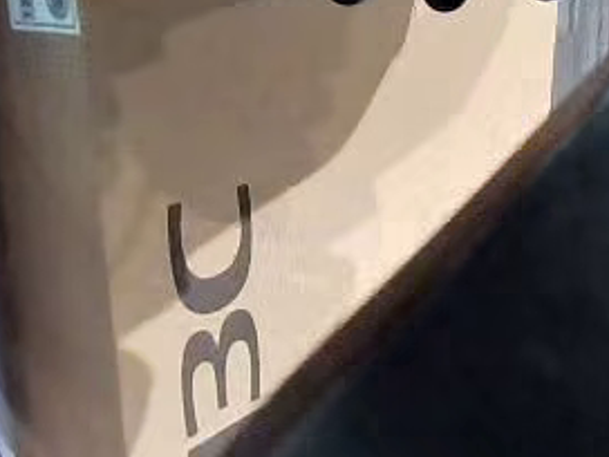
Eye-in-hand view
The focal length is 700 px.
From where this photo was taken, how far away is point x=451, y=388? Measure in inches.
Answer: 3.4 inches
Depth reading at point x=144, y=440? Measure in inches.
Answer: 11.3 inches
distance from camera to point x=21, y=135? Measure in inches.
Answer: 10.2 inches
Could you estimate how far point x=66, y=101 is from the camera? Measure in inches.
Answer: 9.5 inches
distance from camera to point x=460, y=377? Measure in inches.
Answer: 3.4 inches
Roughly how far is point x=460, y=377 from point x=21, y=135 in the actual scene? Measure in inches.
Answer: 8.4 inches
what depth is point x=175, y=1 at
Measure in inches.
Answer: 9.6 inches
